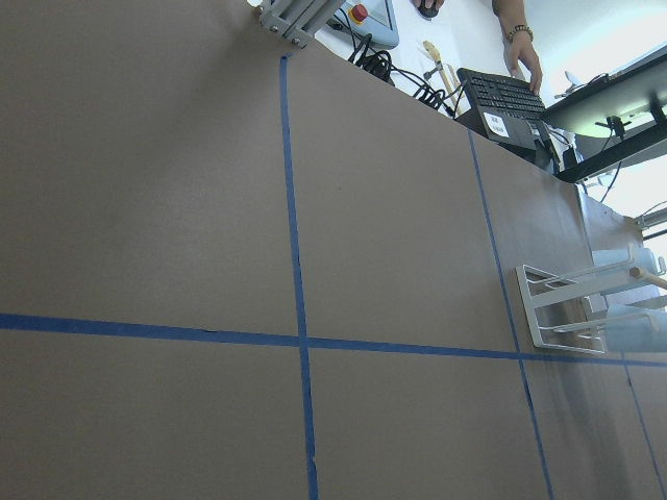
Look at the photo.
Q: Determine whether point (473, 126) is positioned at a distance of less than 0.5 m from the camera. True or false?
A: false
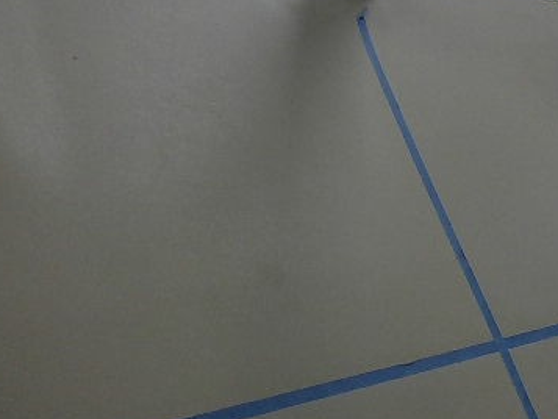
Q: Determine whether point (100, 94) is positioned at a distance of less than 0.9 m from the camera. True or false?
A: true
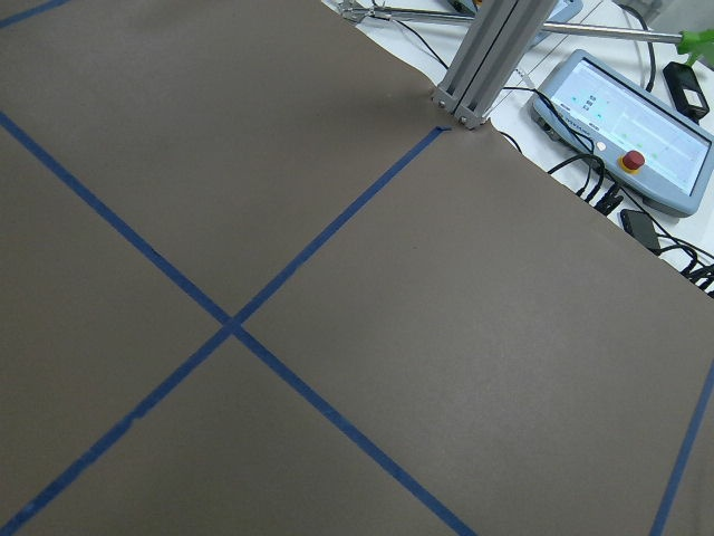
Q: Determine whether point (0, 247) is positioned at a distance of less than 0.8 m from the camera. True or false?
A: true
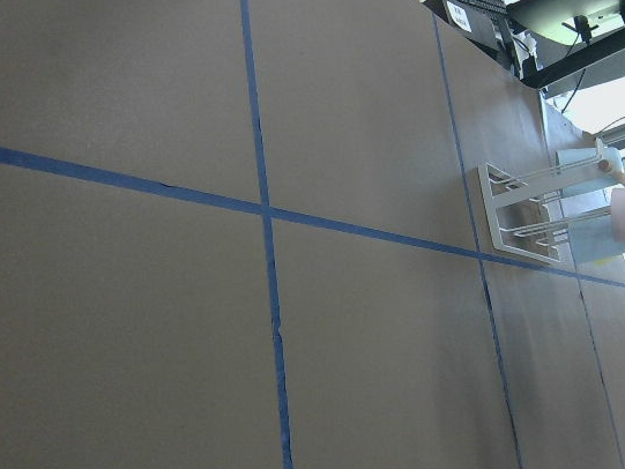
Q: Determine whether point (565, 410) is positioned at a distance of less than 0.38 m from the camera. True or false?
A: false
